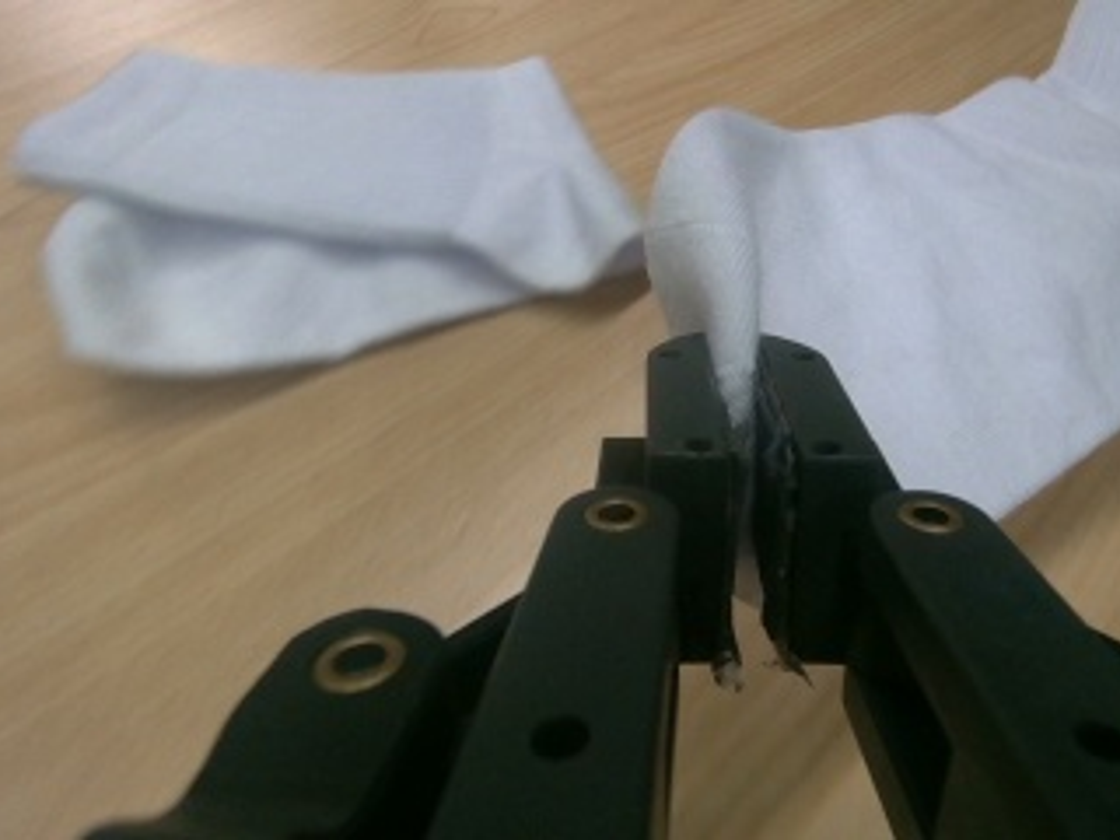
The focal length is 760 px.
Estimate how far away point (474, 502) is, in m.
0.17
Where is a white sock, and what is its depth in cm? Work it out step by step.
Pixel: (320, 211)
Opposite edges: (64, 219), (616, 186)
Size in pixels = √((616 − 64)² + (219 − 186)²) = 553 px
True size ≈ 12.6 cm
Distance = focal length × true size ÷ size in pixels = 760 × 12.6 ÷ 553 = 17.3 cm
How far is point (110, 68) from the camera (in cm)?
22.4
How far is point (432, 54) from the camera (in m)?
0.24
